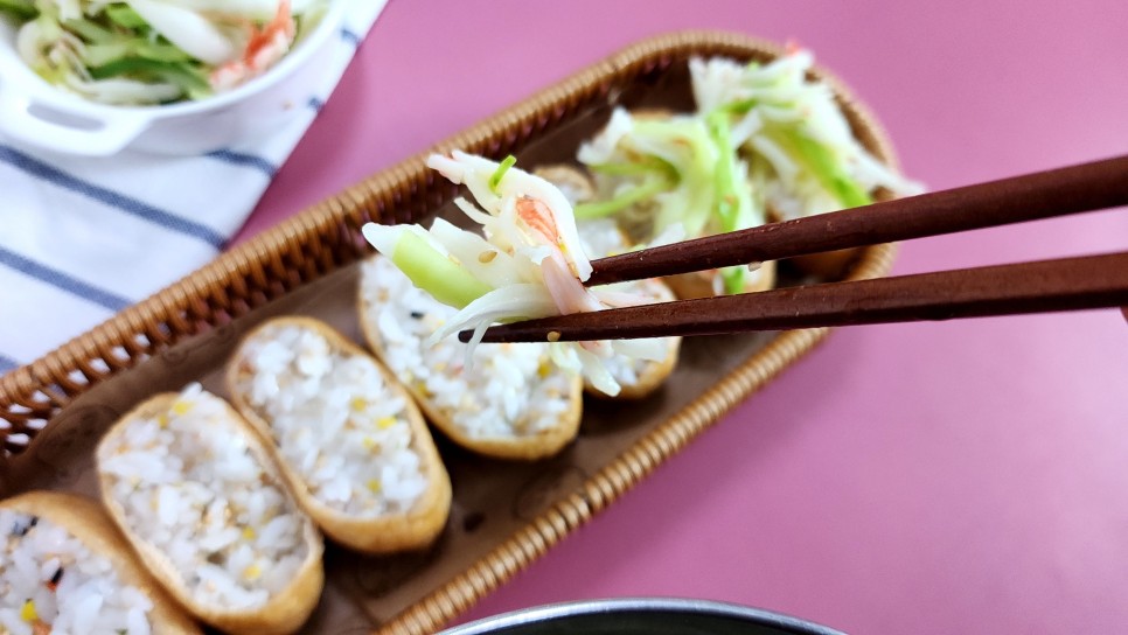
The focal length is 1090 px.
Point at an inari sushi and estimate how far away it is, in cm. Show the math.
Location: (342, 434)
Edges: (256, 329), (429, 544)
Apparent size = √((429 - 256)² + (544 - 329)²) = 276 px
True size ≈ 6.6 cm
Distance from the camera = focal length × true size / apparent size = 1090 × 6.6 / 276 = 26.1 cm
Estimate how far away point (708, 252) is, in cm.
19.0
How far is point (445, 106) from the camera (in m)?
0.33
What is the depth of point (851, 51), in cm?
36.4
